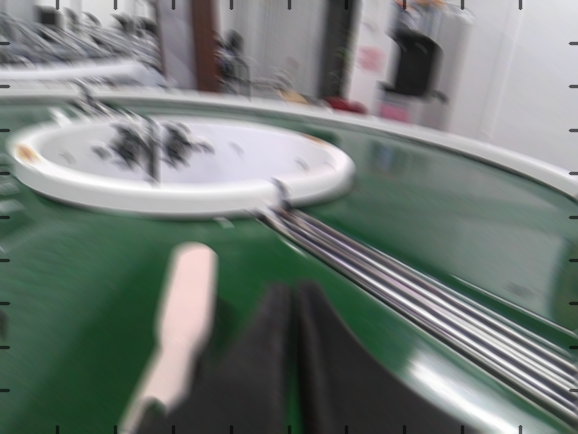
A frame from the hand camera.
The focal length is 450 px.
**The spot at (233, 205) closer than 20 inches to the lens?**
nope

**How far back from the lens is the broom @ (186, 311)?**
~13.1 inches

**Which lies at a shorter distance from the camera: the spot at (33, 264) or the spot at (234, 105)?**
the spot at (33, 264)

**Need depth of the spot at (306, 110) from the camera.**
~64.6 inches

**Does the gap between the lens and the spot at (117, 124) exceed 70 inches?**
nope

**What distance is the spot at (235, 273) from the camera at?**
~20.1 inches

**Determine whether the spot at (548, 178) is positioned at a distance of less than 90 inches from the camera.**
yep

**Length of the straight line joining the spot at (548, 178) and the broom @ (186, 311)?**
~40.2 inches

